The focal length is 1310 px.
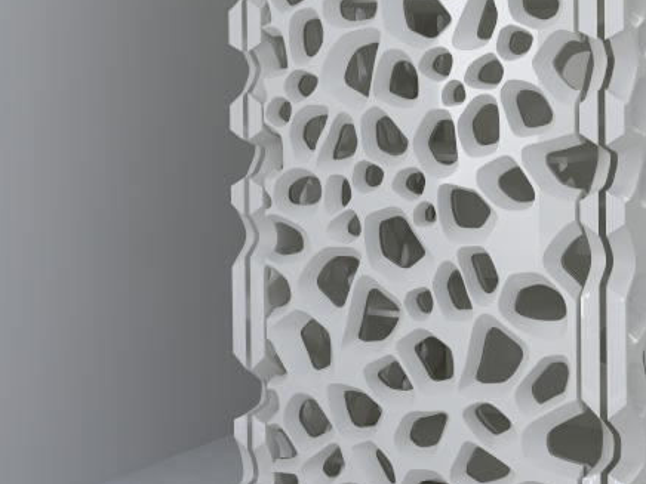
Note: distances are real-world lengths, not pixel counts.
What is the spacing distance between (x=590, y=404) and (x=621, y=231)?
473mm

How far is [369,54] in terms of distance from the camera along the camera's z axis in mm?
4707

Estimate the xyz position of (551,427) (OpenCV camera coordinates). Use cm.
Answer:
(62, 50, 376)

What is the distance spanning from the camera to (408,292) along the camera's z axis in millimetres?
3890

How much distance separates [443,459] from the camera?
12.8 ft

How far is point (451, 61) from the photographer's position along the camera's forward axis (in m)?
4.76

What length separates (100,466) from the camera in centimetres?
527

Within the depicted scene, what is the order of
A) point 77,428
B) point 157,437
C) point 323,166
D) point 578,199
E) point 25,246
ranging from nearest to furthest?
1. point 578,199
2. point 323,166
3. point 25,246
4. point 77,428
5. point 157,437

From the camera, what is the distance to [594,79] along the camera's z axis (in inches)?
142

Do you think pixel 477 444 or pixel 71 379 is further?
pixel 71 379

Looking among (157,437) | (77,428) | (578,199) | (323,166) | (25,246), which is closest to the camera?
(578,199)

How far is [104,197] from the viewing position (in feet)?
17.0

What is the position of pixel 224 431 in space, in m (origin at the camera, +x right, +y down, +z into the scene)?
(-0.45, 0.85, 6.00)

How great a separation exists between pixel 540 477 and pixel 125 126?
2.34 metres

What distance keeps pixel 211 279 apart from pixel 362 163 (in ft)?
6.69

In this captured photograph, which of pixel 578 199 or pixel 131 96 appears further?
pixel 131 96

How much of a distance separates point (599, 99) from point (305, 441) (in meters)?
1.39

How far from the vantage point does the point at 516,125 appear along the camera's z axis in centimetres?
368

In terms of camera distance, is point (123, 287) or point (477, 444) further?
point (123, 287)

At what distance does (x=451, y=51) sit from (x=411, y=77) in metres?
1.20

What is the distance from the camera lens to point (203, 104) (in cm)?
572

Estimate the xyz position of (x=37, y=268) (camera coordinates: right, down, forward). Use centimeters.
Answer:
(-107, 10, 488)

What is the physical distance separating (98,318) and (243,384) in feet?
3.62
